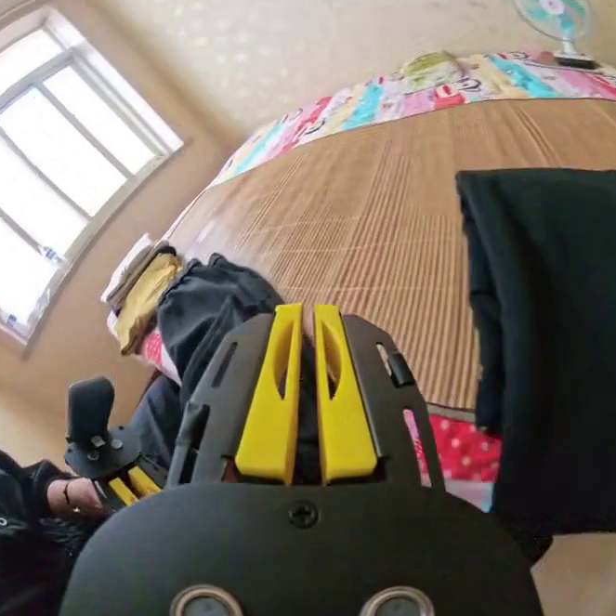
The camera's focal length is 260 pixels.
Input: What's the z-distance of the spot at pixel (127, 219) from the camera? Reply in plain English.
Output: Approximately 1.39 meters.
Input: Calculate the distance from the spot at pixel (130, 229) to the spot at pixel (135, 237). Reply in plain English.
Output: approx 0.06 meters
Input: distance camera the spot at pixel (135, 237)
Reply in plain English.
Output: Looks like 1.43 meters.
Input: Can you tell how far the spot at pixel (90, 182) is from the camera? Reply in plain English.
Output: Around 1.30 meters.
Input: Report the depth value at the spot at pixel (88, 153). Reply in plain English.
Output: Maybe 1.25 meters.
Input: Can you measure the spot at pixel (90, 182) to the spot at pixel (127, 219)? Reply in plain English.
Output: Estimated: 0.46 meters.
